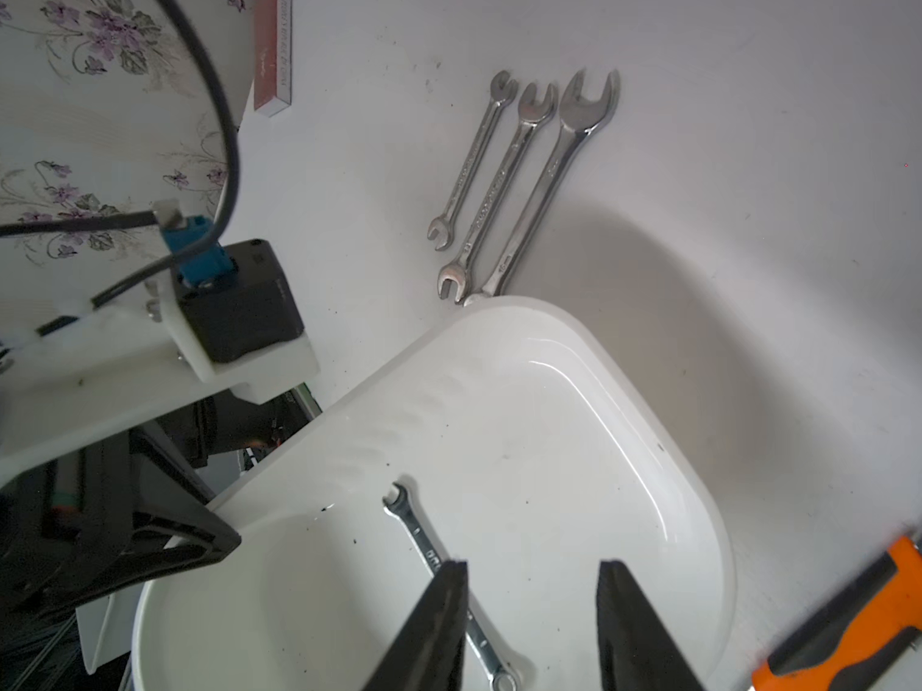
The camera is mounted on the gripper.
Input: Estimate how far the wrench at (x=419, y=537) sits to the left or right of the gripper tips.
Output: 6.5cm left.
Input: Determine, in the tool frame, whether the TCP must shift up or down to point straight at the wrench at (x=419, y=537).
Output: Down.
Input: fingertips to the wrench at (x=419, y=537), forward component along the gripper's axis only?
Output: 12.2cm.
